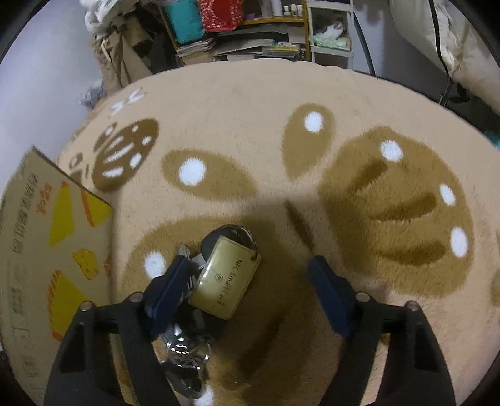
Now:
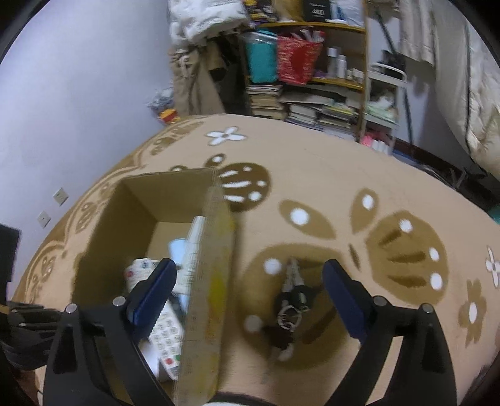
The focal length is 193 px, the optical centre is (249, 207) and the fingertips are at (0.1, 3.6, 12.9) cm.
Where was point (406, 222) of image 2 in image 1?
[391, 145]
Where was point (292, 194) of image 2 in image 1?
[182, 141]
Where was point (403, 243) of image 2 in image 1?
[393, 182]
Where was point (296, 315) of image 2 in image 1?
[200, 346]
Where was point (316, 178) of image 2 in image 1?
[222, 109]
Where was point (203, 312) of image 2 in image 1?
[47, 353]
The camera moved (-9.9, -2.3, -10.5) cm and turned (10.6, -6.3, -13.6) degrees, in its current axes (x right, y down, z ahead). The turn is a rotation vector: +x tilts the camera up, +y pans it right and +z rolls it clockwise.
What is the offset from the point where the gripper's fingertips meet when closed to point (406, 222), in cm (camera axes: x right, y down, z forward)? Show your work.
Same point in image 1: (391, 145)
Lens distortion: too large to triangulate
Depth by eye ~ 22.7 cm
Right of the camera ~ 24.7 cm
Down from the camera ~ 2.4 cm
Offset = (right, down, depth) - fingertips = (24.7, 2.4, 22.7) - (0.1, 3.6, 12.9) = (24.6, -1.2, 9.8) cm
Between the fingers? no
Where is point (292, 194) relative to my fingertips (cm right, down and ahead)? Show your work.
Same point in image 1: (182, 141)
Lens distortion: small
Corrected for the turn = (182, 141) rotated by (-10.6, 6.3, 13.6) degrees = (219, 170)
Disparity in x = 219 - 292 = -73 px
Pixels from centre = 219 - 249 = -30 px
Depth = (focal length * move right - pixels from centre * move ahead) / disparity = (193 * (-9.9) - (-30) * (-10.5)) / (-73) = (-1910.7 - 315) / (-73) = -2225.7 / (-73) = 30.5 cm
Right of the camera = (x - centre x) * depth / focal length = (292 - 249) * 30.5 / 193 = 6.8 cm
Down from the camera = (y - centre y) * depth / focal length = (194 - 207) * 30.5 / 193 = -2.1 cm
Offset = (right, down, depth) - fingertips = (6.8, -2.1, 30.5) - (0.1, 3.6, 12.9) = (6.7, -5.7, 17.6) cm
Between the fingers? no
